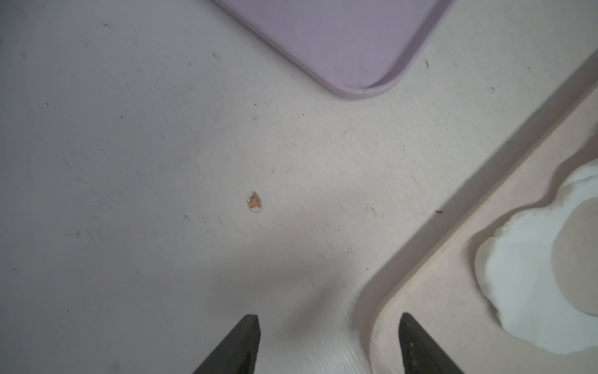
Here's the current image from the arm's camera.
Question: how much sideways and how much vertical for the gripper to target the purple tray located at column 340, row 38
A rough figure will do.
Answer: Right by 1 in, up by 4 in

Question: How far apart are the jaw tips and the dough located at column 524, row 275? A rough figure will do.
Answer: 5 in

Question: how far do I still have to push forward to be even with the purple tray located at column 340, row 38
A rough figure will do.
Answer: 4 in

